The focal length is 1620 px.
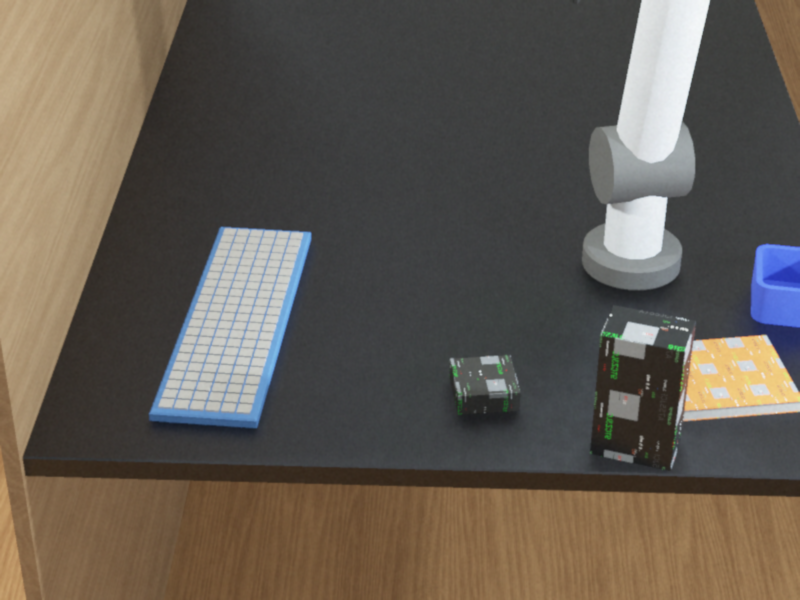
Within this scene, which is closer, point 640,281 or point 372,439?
point 372,439

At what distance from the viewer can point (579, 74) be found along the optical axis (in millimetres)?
2747

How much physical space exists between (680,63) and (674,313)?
1.135ft

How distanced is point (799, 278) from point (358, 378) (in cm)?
63.2

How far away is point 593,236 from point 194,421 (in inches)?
25.16

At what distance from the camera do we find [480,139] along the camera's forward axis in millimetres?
2551

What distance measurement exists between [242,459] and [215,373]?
15.6 cm

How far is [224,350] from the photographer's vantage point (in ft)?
6.72

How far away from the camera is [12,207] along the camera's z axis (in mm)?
1823

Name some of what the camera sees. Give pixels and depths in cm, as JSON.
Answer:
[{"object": "keyboard", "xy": [233, 329], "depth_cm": 208.3}]

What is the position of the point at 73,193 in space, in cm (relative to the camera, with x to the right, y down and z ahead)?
(-42.7, -13.9, 212.0)

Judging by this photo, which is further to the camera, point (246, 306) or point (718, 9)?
point (718, 9)

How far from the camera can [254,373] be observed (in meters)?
2.00

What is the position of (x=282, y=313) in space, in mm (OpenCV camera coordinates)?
(-153, 18, 2118)

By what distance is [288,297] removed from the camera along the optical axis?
2.15 meters

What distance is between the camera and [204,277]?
2189mm

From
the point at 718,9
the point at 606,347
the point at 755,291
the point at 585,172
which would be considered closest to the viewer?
the point at 606,347

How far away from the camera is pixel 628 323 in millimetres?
1827
